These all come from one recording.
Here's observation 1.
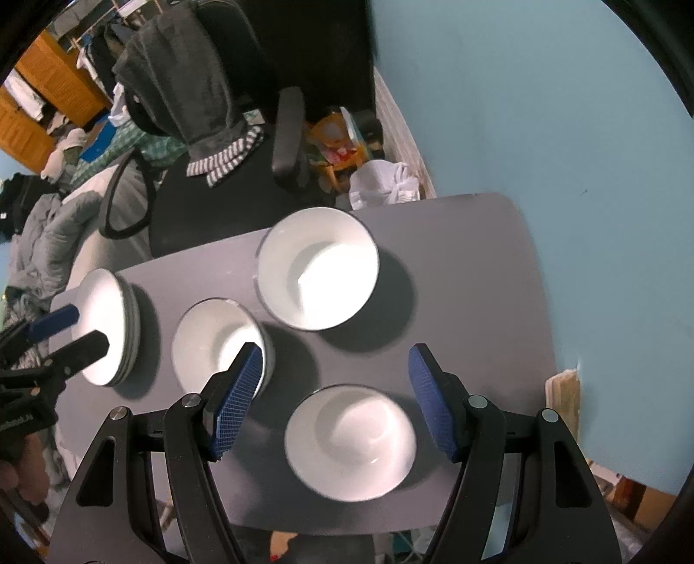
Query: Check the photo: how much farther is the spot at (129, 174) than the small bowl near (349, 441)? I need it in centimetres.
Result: 65.6 cm.
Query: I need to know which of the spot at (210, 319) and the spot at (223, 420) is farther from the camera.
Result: The spot at (210, 319).
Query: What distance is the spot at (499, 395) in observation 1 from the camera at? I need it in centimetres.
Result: 22.4 cm.
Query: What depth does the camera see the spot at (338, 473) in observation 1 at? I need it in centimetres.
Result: 21.1 cm.
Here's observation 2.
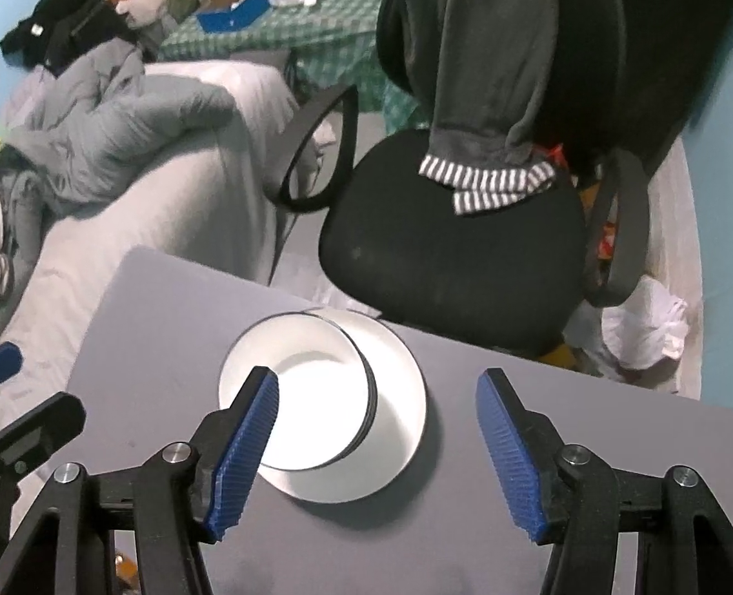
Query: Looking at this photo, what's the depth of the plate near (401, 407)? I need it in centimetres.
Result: 32.1 cm.
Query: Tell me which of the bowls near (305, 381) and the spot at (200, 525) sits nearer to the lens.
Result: The spot at (200, 525).
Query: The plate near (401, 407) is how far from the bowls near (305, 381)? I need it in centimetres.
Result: 9.5 cm.
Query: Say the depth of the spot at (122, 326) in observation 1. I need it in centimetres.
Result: 25.6 cm.
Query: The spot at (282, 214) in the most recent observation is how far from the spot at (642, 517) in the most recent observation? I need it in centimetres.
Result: 125.8 cm.
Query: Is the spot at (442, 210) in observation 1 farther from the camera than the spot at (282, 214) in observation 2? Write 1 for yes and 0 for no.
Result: 0
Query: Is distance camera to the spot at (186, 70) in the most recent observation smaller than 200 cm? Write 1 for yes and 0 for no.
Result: 1
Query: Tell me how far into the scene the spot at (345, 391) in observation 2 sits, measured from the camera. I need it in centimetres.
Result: 25.7 cm.
